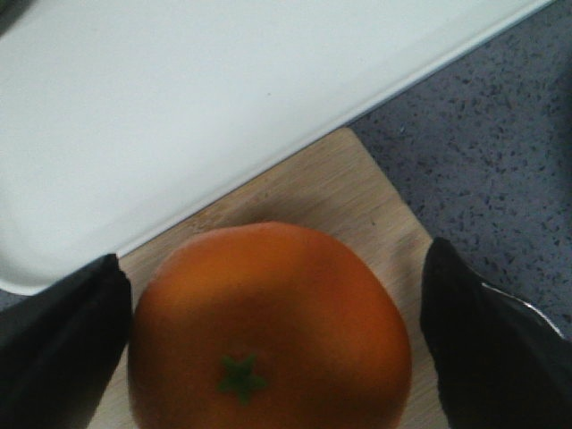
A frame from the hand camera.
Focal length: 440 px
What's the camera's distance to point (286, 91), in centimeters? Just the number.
19.2
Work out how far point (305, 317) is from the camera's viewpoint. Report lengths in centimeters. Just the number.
9.5
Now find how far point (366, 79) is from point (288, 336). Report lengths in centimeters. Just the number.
12.6
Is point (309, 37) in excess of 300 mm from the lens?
No.
